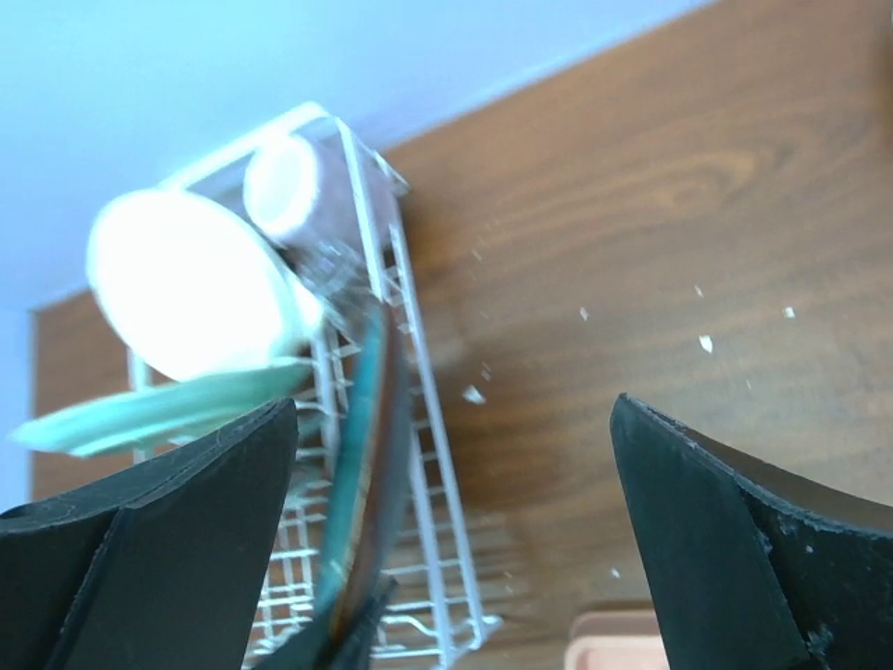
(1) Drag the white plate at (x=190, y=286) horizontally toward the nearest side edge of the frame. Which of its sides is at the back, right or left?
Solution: right
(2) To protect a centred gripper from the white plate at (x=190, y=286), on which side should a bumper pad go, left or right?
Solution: left
